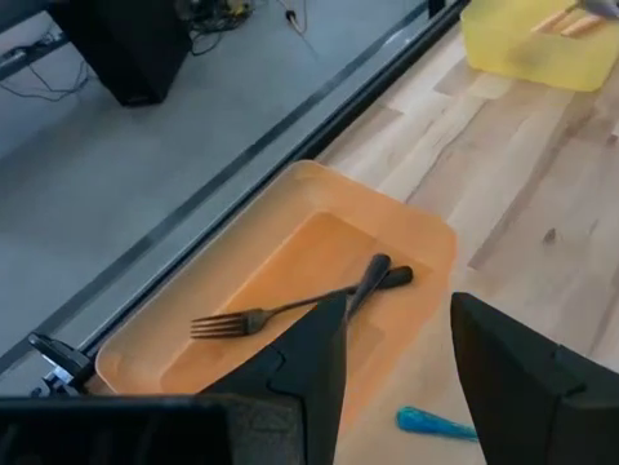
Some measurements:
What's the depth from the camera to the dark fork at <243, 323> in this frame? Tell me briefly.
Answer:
15.5 inches.
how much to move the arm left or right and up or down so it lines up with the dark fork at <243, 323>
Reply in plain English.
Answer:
4.8 inches left and 6.1 inches down in the end effector's frame.
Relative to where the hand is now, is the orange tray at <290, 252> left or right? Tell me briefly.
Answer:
Left, that's it.
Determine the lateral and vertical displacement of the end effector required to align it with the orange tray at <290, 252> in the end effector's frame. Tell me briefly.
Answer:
The gripper should go 3.4 inches left and 4.3 inches down.
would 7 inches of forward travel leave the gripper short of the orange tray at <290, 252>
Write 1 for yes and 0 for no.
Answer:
1
